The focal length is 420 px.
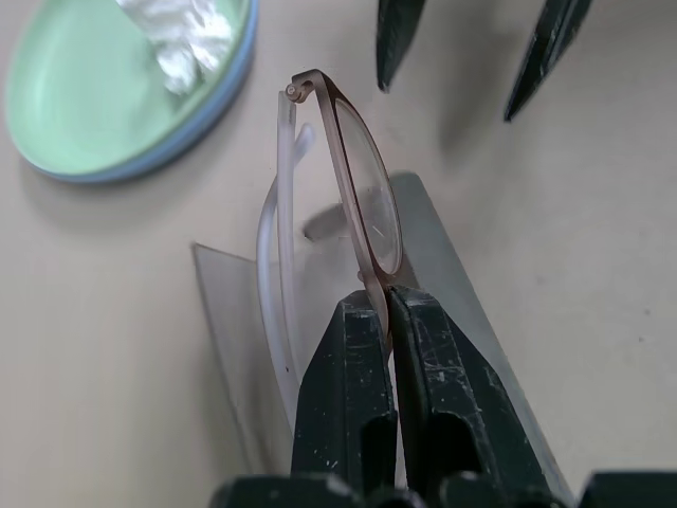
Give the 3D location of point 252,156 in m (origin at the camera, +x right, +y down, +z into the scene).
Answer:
(-0.048, -0.055, 0.231)

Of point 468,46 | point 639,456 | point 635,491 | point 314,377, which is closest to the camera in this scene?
point 635,491

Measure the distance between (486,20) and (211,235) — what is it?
7.08 inches

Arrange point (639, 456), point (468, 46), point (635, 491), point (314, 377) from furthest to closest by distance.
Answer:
point (468, 46) > point (639, 456) > point (314, 377) > point (635, 491)

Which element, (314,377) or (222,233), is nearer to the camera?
(314,377)

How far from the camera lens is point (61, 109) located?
276 millimetres

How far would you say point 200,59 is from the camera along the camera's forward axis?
240 millimetres

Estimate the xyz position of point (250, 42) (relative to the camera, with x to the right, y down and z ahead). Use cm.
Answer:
(-5.1, -12.2, 23.7)

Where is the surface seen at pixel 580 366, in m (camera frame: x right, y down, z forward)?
(0.093, 0.043, 0.160)

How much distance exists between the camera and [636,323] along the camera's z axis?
159mm

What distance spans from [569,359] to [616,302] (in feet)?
0.096

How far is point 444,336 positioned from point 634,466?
12.8 centimetres

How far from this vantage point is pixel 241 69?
237mm

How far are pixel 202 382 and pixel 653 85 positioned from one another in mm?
246

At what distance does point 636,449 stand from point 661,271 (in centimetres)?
6.8

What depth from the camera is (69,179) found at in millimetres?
249

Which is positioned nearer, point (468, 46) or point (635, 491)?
point (635, 491)

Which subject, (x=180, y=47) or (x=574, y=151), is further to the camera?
(x=180, y=47)

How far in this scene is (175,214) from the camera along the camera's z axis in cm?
23.6

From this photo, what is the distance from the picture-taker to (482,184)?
190 millimetres

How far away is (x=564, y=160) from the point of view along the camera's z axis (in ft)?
0.601

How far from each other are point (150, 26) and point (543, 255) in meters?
0.265

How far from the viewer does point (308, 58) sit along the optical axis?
237 mm
